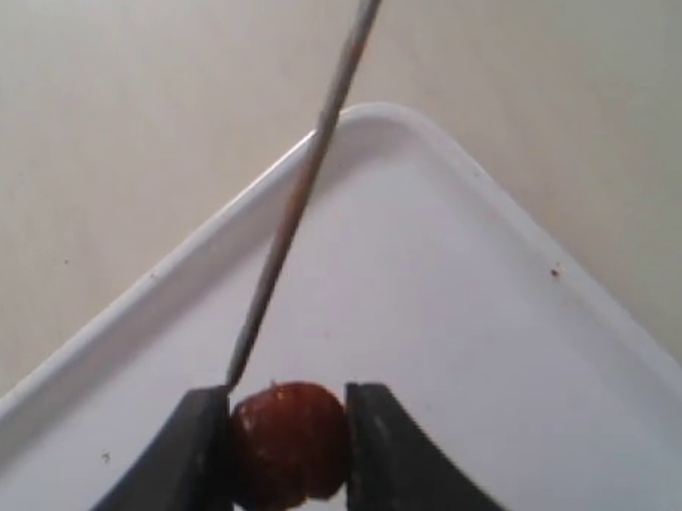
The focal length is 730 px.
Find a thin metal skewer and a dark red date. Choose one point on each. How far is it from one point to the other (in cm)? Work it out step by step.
Thin metal skewer: at (354, 47), depth ≈ 28.2 cm
Dark red date: at (287, 428), depth ≈ 10.9 cm
Difference across the image ≈ 10.7 cm
Depth difference = 28.2 - 10.9 = 17.3 cm
Total distance = √(difference across the image² + depth difference²) = √(10.7² + 17.3²) = 20.3 cm
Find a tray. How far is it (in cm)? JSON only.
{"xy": [423, 286], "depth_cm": 25.9}
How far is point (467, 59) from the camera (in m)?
0.272
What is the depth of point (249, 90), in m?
0.288
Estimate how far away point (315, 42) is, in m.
0.286
